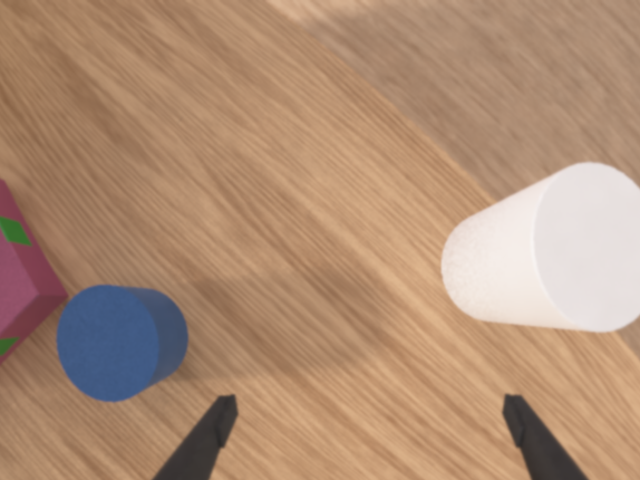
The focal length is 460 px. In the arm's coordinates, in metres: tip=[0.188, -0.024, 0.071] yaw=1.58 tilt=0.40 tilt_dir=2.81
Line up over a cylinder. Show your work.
Cylinder: pixel (559, 253)
Spot straight below the gripper: (340, 359)
Offset right in the image ≈ 0.055 m
Offset up in the image ≈ 0.038 m
Image right, in the arm's axes = (cos(yaw), sin(yaw)) = (cos(1.58), sin(1.58)) = (-0.009, 1.000)
Image up, in the arm's axes = (-sin(yaw), cos(yaw)) = (-1.000, -0.009)
Move = offset right · image right + offset up · image up = 0.055 · (-0.009, 1.000) + 0.038 · (-1.000, -0.009) = (-0.038, 0.055) m
Target = tip + move = (0.188, -0.024) + (-0.038, 0.055) = (0.150, 0.031) m
Length of the move = √((-0.038)² + 0.055²) = 0.067 m
Lined up before the move (within 0.02 m)? 0.067 ≥ 0.02, so no
